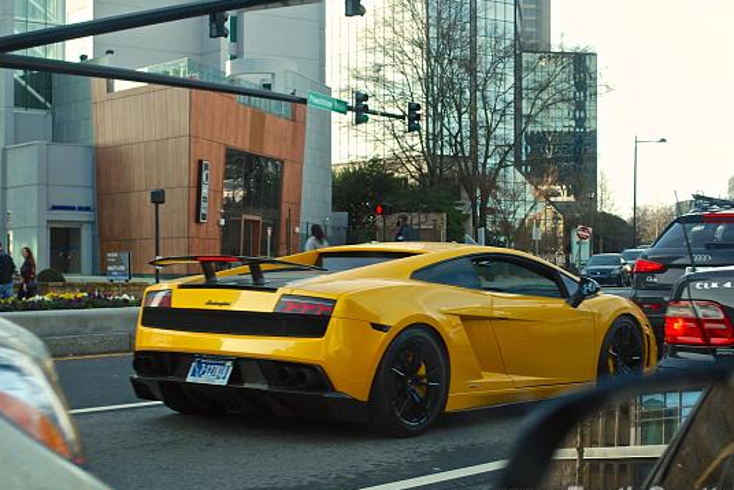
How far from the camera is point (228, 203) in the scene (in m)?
53.6

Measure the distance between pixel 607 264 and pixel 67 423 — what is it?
38.2m

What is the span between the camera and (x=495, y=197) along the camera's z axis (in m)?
56.2

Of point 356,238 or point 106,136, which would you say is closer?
point 106,136

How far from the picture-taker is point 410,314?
6.82 metres

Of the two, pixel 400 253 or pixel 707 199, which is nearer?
pixel 400 253

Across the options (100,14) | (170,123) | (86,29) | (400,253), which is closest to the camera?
(400,253)

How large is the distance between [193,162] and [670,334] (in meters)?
46.1

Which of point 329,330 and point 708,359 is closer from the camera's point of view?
point 708,359

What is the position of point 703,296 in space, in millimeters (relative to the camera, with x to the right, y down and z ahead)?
(1722, 263, 5379)

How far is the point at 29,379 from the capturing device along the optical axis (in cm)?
241

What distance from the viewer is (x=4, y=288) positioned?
23.9 m

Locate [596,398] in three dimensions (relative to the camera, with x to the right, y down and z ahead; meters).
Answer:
(0.42, 0.28, 1.92)

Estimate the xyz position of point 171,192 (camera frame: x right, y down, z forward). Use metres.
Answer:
(-9.36, -2.53, 50.82)

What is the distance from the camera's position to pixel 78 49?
196ft

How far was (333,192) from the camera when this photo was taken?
248 feet

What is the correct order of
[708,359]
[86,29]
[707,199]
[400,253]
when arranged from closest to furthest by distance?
[708,359] → [400,253] → [707,199] → [86,29]

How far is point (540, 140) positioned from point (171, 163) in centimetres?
1885

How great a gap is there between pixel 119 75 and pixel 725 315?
16.0m

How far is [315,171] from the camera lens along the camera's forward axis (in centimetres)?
6618

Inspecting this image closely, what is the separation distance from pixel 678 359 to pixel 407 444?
6.38ft

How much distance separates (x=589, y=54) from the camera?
53790 millimetres

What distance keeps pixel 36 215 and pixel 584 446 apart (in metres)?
52.4
